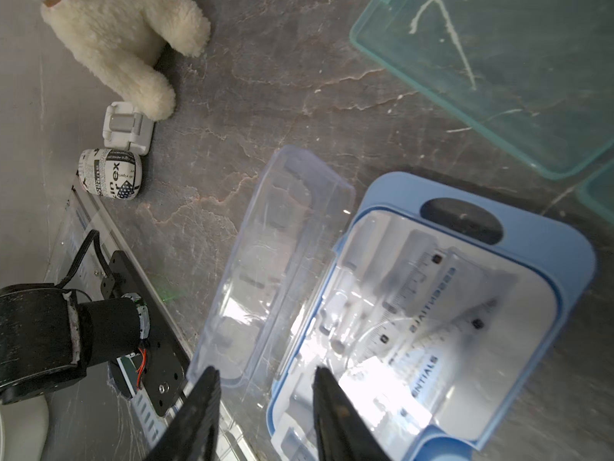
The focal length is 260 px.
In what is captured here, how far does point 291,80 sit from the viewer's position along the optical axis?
219mm

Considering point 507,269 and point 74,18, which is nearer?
point 507,269

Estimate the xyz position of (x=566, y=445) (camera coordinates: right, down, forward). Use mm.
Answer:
(119, 93, 140)

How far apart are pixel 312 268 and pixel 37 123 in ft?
1.526

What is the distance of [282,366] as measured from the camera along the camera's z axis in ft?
0.667

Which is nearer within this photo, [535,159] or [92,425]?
[535,159]

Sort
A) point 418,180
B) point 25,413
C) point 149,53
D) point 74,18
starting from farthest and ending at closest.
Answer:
point 25,413 > point 149,53 > point 74,18 > point 418,180

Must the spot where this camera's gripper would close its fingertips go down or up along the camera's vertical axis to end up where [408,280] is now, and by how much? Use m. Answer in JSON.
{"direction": "up", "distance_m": 0.025}

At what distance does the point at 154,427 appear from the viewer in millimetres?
261

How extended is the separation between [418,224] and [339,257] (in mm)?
48

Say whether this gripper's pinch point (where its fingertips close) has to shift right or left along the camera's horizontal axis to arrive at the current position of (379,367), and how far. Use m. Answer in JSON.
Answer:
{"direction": "right", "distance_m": 0.054}

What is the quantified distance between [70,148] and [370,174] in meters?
0.486

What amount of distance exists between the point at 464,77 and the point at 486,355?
0.142 meters

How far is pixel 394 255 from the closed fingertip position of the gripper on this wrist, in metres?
0.094

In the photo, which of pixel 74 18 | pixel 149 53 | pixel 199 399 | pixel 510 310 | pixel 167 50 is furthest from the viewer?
pixel 167 50

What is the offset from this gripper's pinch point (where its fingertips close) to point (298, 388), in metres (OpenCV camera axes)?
(0.007, 0.052, 0.088)

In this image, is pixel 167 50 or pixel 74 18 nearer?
pixel 74 18

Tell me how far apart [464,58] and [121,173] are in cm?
33.1

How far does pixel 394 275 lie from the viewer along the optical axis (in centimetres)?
15.5

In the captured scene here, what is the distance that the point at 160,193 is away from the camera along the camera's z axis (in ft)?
0.951

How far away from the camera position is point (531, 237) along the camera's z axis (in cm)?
13.9

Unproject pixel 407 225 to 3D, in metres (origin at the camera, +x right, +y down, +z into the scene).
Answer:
(0.054, -0.002, 0.152)

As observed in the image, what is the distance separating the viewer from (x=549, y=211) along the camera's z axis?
14.8cm

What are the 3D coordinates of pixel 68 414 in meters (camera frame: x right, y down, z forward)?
(-0.377, 0.272, 0.355)

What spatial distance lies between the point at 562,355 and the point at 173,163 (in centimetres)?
33.7

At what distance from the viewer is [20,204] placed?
360 millimetres

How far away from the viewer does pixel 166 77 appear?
11.04 inches
